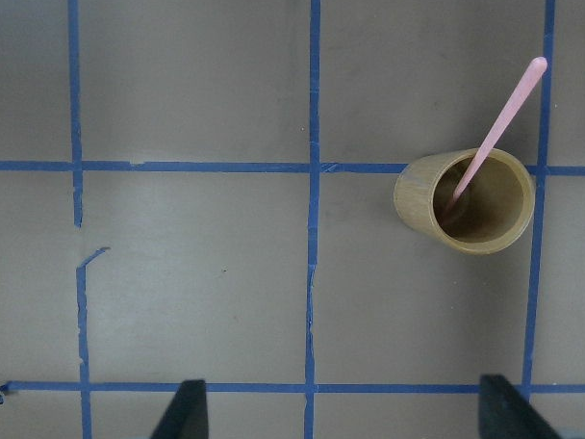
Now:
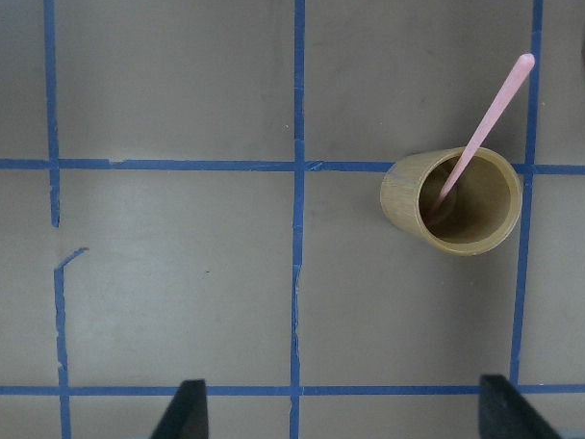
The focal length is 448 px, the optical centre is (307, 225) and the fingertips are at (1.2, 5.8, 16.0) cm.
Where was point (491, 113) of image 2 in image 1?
[504, 115]
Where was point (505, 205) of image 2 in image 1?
[518, 205]
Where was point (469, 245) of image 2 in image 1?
[482, 244]
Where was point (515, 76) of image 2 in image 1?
[527, 79]
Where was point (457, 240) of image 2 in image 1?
[471, 239]
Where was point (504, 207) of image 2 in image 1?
[517, 207]
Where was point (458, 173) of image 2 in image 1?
[471, 174]
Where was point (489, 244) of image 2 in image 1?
[502, 243]
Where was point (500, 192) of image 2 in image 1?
[513, 192]
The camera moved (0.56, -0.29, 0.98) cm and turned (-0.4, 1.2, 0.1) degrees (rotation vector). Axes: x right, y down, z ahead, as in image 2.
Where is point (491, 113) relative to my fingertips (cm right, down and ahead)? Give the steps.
In image 1: (504, 115)
Lens distortion: small
With the camera's turn undone = (504, 115) rotated by (0.4, -1.2, -0.1) degrees = (493, 112)
Parallax in x = 493 - 491 = 2 px, too small to triangulate
Estimated depth ≈ 28.4 cm
Right of the camera = (x - centre x) * depth / focal length = (491 - 307) * 28.4 / 448 = 11.7 cm
Down from the camera = (y - centre y) * depth / focal length = (113 - 225) * 28.4 / 448 = -7.1 cm
Offset = (right, down, depth) - fingertips = (11.7, -7.1, 28.4) - (1.2, 5.8, 16.0) = (10.5, -12.9, 12.4) cm
Between the fingers? no
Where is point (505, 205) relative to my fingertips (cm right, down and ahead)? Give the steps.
In image 1: (518, 205)
Lens distortion: small
With the camera's turn undone = (518, 205) rotated by (0.4, -1.2, -0.1) degrees = (507, 202)
Parallax in y = 202 - 205 = -3 px, too small to triangulate
Estimated depth ≈ 35.0 cm
Right of the camera = (x - centre x) * depth / focal length = (505 - 307) * 35.0 / 448 = 15.5 cm
Down from the camera = (y - centre y) * depth / focal length = (205 - 225) * 35.0 / 448 = -1.6 cm
Offset = (right, down, depth) - fingertips = (15.5, -1.6, 35.0) - (1.2, 5.8, 16.0) = (14.3, -7.4, 19.0) cm
Between the fingers? no
